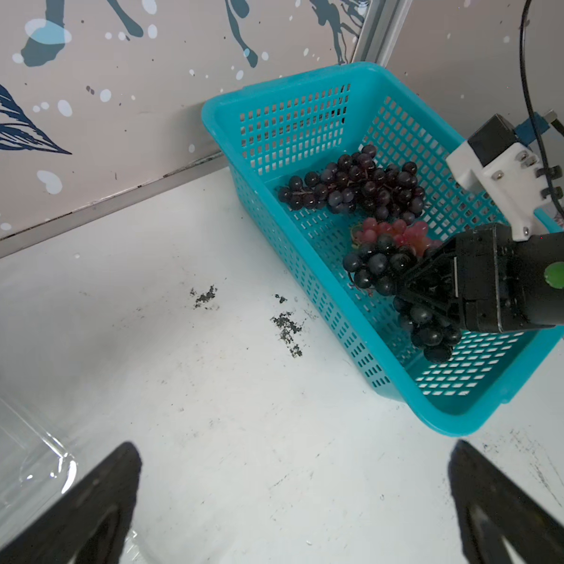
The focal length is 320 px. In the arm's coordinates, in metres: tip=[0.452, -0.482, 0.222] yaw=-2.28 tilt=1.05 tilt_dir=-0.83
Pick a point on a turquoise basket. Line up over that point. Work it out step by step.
Turquoise basket: pixel (283, 126)
Where the gripper would land: (242, 480)
Gap right in the picture: about 0.015 m
Gap up in the picture: about 0.339 m
Picture right, in the arm's axes = (cos(yaw), sin(yaw)) = (cos(-2.28), sin(-2.28)) = (-0.651, -0.759)
Picture up, in the arm's axes = (-sin(yaw), cos(yaw)) = (0.759, -0.651)
Move = gap right * picture right + gap up * picture up = 0.015 * (-0.651, -0.759) + 0.339 * (0.759, -0.651) = (0.248, -0.232) m
Target = tip + move = (0.452, -0.482) + (0.248, -0.232) = (0.700, -0.714) m
Length of the move = sqrt(0.248^2 + (-0.232)^2) = 0.340 m
Lined up already (within 0.02 m)? 0.340 >= 0.02, so no
